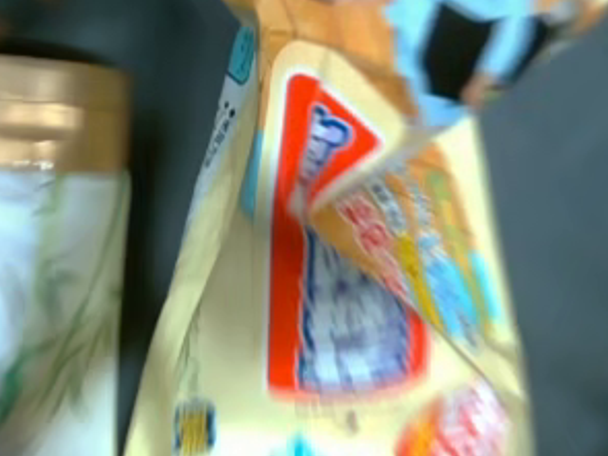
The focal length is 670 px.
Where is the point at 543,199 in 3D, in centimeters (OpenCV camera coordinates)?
(7.8, -0.9, 22.1)

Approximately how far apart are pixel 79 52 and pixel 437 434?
0.505 feet

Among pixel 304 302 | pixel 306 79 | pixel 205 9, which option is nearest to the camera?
pixel 306 79

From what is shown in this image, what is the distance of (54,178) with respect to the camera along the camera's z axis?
0.513 ft

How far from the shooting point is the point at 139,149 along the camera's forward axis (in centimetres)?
20.3

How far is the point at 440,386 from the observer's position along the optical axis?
0.19 meters

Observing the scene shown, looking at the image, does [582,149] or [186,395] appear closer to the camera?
[186,395]

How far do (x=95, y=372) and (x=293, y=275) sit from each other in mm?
62

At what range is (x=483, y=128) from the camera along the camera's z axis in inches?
8.55

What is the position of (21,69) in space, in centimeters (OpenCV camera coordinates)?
(-6.4, -3.6, 15.1)

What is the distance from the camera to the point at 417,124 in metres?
0.16

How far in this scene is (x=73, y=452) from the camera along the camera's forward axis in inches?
6.94

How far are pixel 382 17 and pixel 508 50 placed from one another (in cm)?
3.1

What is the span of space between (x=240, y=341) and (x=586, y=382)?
126 millimetres

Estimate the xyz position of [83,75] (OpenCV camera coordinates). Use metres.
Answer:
(-0.053, -0.036, 0.159)

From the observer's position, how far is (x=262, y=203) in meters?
0.16

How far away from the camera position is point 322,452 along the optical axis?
190 mm

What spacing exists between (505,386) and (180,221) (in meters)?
0.11

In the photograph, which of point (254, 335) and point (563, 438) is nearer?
point (254, 335)

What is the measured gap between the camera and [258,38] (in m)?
0.14

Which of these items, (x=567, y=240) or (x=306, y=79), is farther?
(x=567, y=240)

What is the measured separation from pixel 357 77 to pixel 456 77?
23mm

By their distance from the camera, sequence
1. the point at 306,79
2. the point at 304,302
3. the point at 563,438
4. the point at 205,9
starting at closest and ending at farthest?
1. the point at 306,79
2. the point at 304,302
3. the point at 205,9
4. the point at 563,438
